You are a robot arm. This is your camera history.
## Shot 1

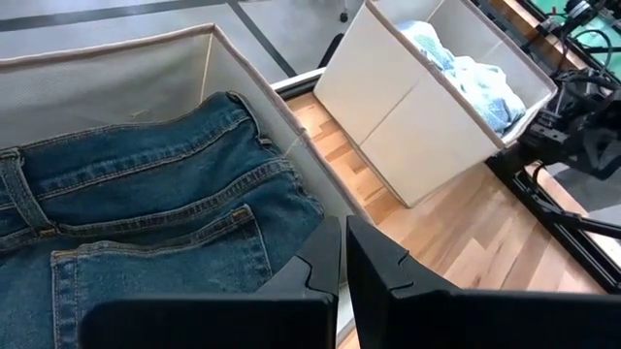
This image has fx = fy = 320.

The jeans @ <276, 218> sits 256 millimeters from the camera.
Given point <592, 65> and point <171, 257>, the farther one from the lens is point <592, 65>.
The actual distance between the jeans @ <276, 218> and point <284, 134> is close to 77 millimeters.
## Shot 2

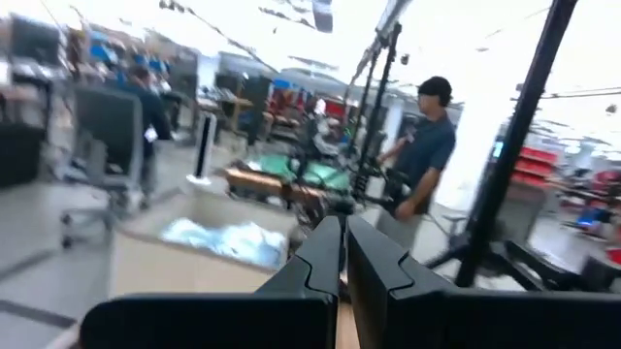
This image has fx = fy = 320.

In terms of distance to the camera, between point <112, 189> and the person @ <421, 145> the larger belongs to point <112, 189>.
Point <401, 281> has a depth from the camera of 63 millimeters.
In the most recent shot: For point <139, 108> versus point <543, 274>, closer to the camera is point <543, 274>.
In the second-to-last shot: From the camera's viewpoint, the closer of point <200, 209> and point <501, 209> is point <200, 209>.
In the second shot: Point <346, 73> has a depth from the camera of 4240 millimeters.
